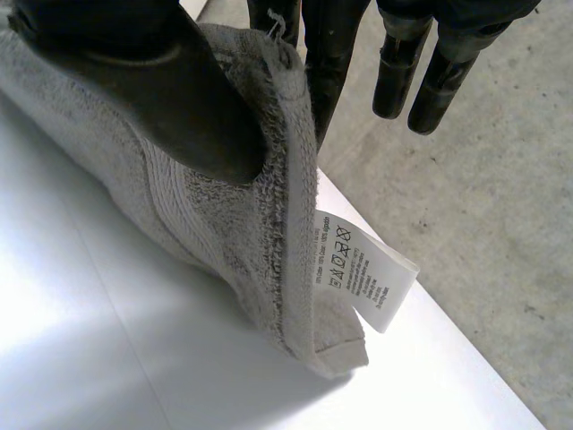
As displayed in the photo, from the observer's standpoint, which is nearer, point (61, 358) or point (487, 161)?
point (61, 358)

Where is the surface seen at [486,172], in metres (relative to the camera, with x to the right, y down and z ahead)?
(0.335, -0.066, 0.578)

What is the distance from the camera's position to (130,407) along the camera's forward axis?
177 mm

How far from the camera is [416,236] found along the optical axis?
2.101ft

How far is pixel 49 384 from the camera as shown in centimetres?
16.2

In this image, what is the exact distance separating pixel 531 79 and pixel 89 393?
67.8 centimetres

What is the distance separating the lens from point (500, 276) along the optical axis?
568 mm

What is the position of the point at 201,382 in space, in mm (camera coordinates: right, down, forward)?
(-49, 104, 213)

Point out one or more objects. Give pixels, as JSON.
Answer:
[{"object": "white care label", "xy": [363, 277]}]

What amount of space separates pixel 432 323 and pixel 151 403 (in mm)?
464

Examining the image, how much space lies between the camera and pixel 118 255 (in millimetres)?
246

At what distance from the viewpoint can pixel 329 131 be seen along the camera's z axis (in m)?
0.735

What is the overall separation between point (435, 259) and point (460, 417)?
0.934ft

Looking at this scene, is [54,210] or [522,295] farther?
[522,295]

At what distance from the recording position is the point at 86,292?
209 millimetres

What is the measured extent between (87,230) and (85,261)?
29mm

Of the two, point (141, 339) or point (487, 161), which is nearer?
point (141, 339)

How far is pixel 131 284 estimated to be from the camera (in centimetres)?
23.4
